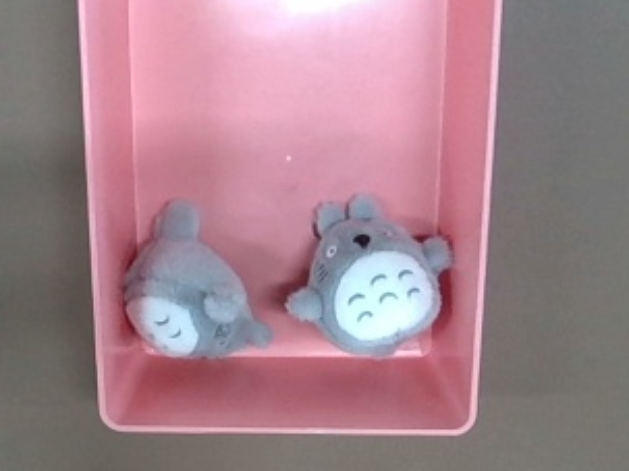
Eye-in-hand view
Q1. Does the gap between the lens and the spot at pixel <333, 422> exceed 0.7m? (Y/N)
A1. N.

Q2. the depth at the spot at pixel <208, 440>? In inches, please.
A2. Approximately 24.5in.

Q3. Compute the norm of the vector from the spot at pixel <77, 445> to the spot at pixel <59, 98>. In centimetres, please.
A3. ~27.0cm

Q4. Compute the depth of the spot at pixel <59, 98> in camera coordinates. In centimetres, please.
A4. Around 55.2cm.

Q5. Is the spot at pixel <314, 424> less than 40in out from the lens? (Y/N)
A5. Y.

